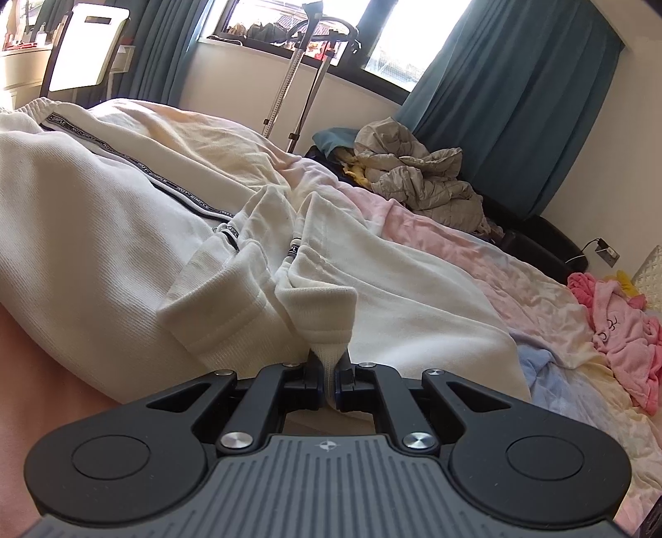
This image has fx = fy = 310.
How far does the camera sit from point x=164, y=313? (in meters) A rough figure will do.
0.12m or so.
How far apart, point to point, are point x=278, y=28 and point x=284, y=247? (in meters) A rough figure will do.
1.82m
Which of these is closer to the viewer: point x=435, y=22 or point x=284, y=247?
Point x=284, y=247 is the nearer one.
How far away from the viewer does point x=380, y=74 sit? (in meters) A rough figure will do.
1.49m or so.
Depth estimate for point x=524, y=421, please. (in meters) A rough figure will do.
It's roughly 0.06m from the lens.
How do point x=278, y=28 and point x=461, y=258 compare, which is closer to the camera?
Should be point x=461, y=258.
